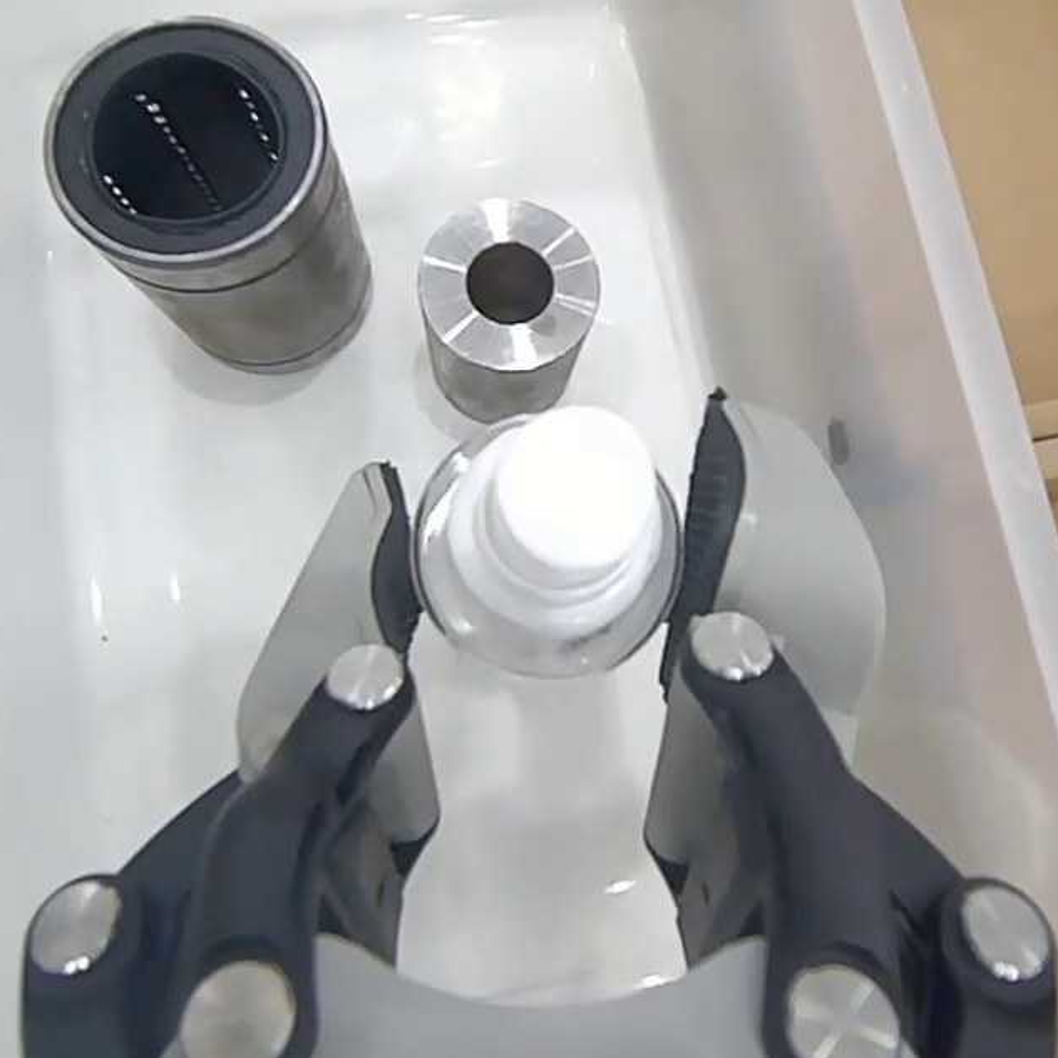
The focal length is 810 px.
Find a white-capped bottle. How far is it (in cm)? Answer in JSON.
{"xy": [543, 526], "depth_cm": 9.4}
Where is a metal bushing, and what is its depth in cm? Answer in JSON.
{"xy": [193, 164], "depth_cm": 17.7}
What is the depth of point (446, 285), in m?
0.165
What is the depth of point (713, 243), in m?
0.214
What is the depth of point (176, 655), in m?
0.194
